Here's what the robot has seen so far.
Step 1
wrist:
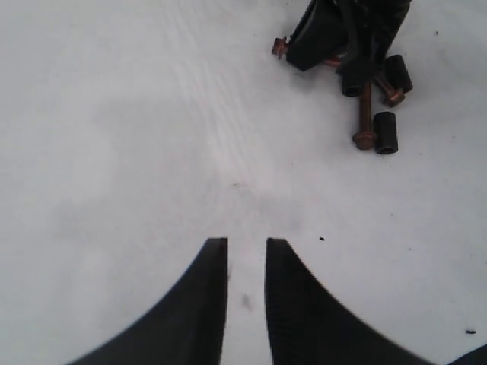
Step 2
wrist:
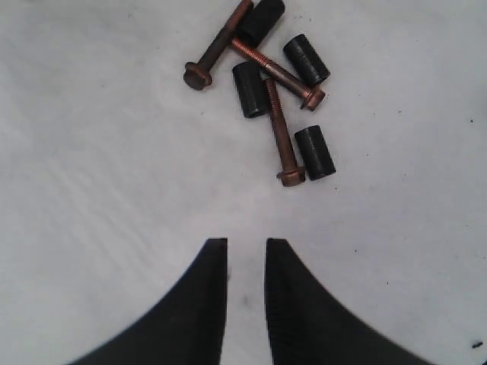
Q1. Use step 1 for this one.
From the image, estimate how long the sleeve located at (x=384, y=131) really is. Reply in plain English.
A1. The real-world length of the sleeve located at (x=384, y=131) comes to approximately 3.8 centimeters.

